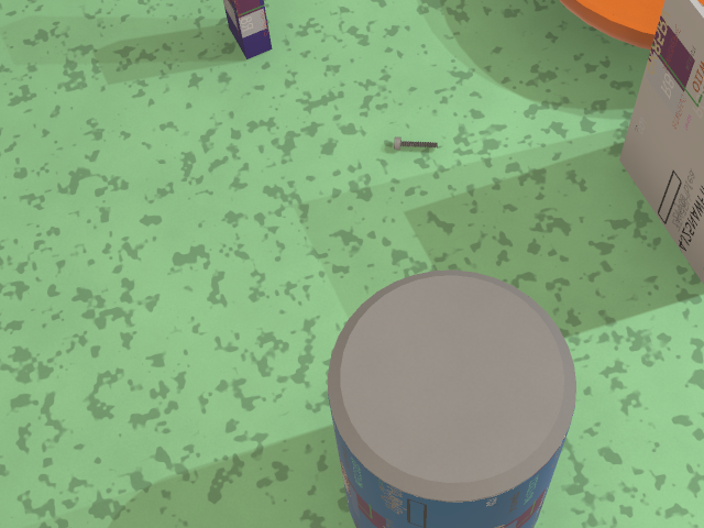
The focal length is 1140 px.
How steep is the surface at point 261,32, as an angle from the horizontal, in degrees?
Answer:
About 90 degrees.
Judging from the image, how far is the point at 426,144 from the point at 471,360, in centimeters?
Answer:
About 18.3 centimetres.
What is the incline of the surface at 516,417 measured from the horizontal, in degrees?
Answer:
About 0 degrees.
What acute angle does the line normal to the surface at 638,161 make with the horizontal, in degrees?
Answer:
About 0 degrees.
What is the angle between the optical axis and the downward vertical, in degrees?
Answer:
About 28 degrees.
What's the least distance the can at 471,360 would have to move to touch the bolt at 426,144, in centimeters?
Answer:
About 11.5 centimetres.
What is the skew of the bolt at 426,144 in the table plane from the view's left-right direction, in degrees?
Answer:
About 5 degrees.
